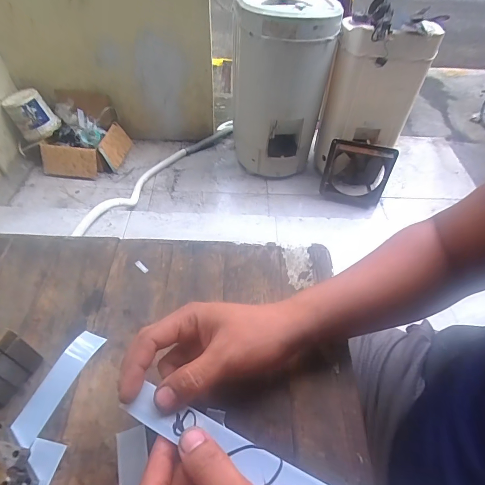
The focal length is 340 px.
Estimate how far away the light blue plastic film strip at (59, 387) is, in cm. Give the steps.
Edge pixels: (93, 334), (17, 441)
Physical size ≈ 13.0 cm
Apparent size = √((93 - 17)² + (441 - 334)²) = 131 px
Distance from the camera = focal length · physical size / apparent size = 340 · 13.0 / 131 = 33.7 cm
